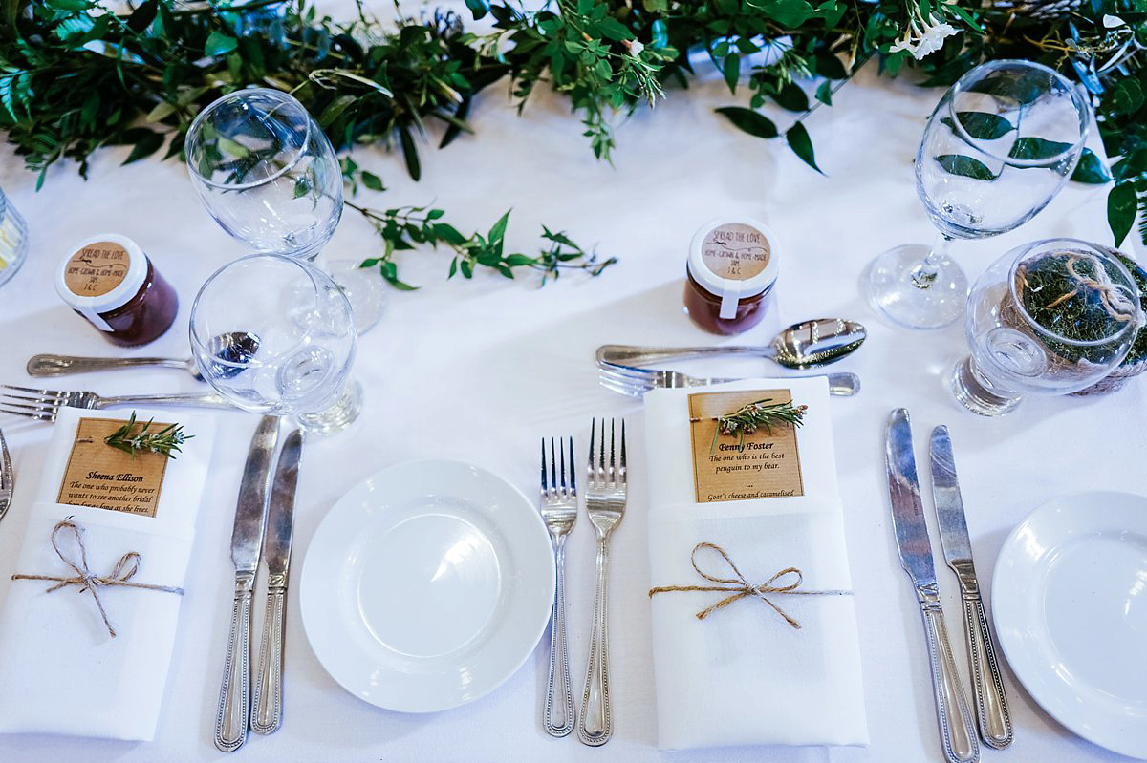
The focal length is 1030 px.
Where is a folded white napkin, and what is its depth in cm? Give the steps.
Pixel: (747, 632)
Edge pixels: (727, 385), (768, 743)
Apparent size = sqrt((768 - 727)**2 + (743 - 385)**2) = 360 px
True size ~ 20.9 cm
Depth = focal length * true size / apparent size = 1030 * 20.9 / 360 = 59.8 cm
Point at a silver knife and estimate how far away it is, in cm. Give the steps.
Pixel: (245, 585)
Edge pixels: (228, 751), (265, 416)
Apparent size = sqrt((265 - 228)**2 + (751 - 416)**2) = 337 px
True size ~ 21.2 cm
Depth = focal length * true size / apparent size = 1030 * 21.2 / 337 = 64.8 cm
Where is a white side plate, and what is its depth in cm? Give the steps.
Pixel: (428, 586)
Edge pixels: (327, 671), (527, 499)
Apparent size = sqrt((527 - 327)**2 + (671 - 499)**2) = 264 px
True size ~ 16.1 cm
Depth = focal length * true size / apparent size = 1030 * 16.1 / 264 = 62.8 cm
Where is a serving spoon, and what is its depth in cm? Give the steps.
Pixel: (779, 350)
Edge pixels: (597, 357), (866, 337)
Apparent size = sqrt((866 - 597)**2 + (357 - 337)**2) = 270 px
True size ~ 18.4 cm
Depth = focal length * true size / apparent size = 1030 * 18.4 / 270 = 70.2 cm
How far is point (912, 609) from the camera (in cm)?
63.7
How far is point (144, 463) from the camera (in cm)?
65.7
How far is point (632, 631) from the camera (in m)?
0.640
